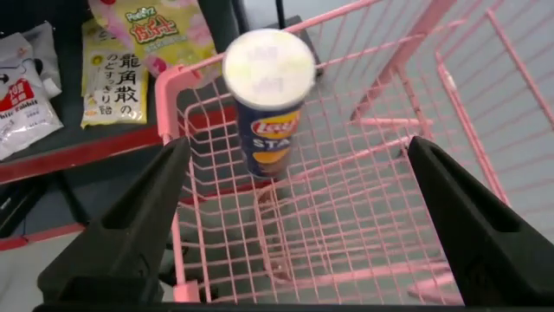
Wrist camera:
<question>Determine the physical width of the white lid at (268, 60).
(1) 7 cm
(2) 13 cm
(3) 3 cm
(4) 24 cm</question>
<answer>1</answer>
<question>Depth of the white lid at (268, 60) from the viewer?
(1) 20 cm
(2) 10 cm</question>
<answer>1</answer>
